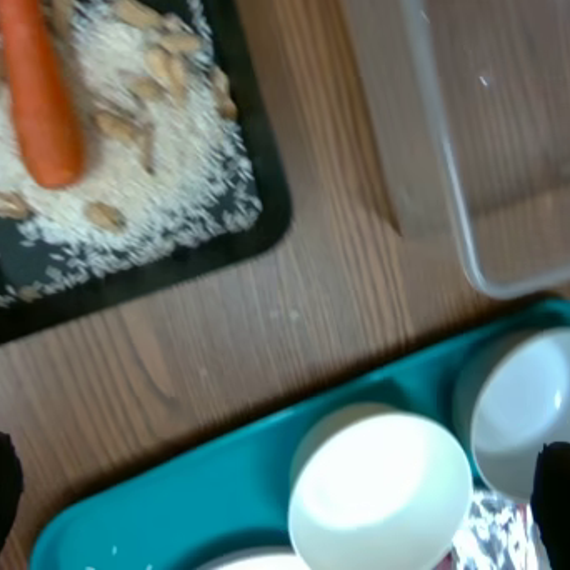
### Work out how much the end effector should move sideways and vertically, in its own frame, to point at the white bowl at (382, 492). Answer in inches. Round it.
3 in to the right, 9 in down.

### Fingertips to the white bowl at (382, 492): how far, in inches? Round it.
12 in.

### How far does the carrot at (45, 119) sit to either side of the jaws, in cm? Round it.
11 cm to the left.

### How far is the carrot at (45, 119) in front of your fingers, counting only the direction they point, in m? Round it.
0.19 m.

